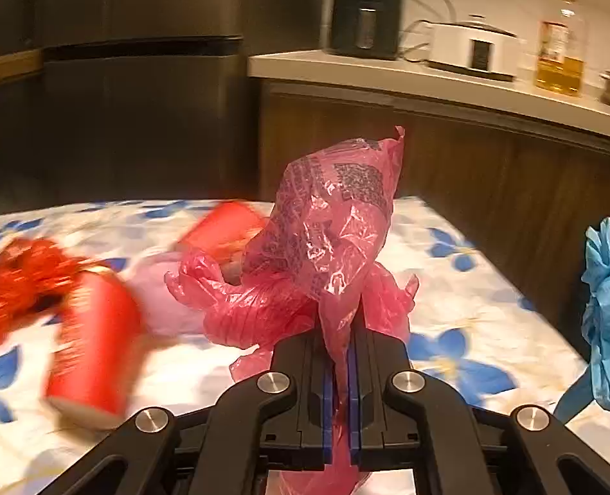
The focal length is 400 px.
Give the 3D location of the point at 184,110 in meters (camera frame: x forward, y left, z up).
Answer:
(0.844, 0.280, 0.308)

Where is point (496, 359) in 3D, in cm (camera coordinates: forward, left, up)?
(28.9, -15.3, -9.5)

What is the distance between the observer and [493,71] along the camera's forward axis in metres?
0.901

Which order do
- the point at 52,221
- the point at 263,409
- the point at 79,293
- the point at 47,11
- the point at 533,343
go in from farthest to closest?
the point at 47,11, the point at 52,221, the point at 533,343, the point at 79,293, the point at 263,409

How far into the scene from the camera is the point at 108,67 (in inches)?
33.75

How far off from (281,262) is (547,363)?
0.294m

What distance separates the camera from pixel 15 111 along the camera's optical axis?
0.988 metres

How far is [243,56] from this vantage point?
2.721 feet

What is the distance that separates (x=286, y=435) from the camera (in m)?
0.072

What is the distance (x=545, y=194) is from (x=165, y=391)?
87.9 cm

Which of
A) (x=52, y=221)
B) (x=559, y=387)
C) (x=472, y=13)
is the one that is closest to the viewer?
(x=559, y=387)

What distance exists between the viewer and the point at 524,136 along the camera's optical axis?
75.6cm

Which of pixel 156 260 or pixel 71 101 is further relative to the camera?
pixel 71 101

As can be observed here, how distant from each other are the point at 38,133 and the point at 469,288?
4.319 feet

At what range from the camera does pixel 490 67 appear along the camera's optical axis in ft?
2.939

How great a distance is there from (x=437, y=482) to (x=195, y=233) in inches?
12.04

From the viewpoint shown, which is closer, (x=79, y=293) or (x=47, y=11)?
(x=79, y=293)

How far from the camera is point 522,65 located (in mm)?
1092

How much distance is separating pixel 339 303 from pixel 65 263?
0.288 metres

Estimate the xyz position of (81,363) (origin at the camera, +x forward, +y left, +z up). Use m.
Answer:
(0.192, 0.126, -0.067)

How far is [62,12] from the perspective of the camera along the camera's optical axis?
2.716 feet

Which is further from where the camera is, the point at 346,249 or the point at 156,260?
the point at 156,260

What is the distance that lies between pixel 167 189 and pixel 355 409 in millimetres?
977
